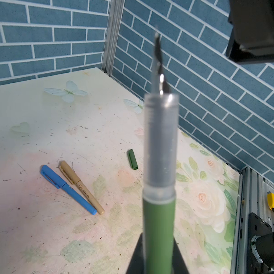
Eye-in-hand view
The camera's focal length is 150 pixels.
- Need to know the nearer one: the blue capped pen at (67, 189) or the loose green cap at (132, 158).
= blue capped pen
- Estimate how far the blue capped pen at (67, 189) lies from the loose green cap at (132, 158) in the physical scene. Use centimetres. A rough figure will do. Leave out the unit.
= 16
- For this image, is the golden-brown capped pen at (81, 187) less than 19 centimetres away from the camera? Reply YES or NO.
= NO
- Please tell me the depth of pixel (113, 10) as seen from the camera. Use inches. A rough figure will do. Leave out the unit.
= 23
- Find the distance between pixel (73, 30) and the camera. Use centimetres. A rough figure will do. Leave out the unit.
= 52
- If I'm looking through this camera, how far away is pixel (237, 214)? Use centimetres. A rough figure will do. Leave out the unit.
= 40
